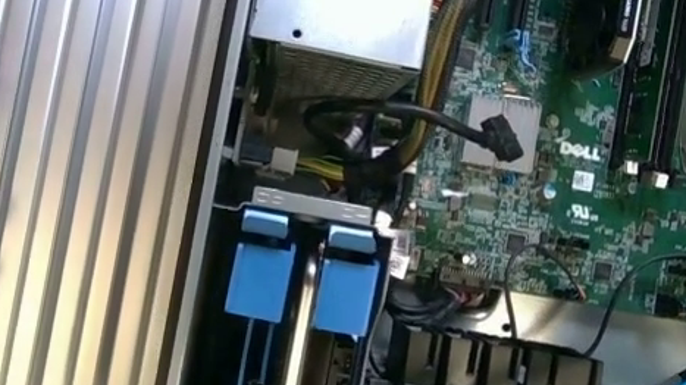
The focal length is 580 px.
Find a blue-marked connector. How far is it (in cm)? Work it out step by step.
Position in the image: (263, 265)
Opposite edges: (252, 318), (273, 213)
Size in pixels = √((273 − 252)² + (318 − 213)²) = 107 px
Real size ≈ 3.9 cm
Depth = focal length × real size / size in pixels = 580 × 3.9 / 107 = 21.1 cm
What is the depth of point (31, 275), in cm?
36.3
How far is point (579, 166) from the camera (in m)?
0.361
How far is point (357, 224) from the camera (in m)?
0.215
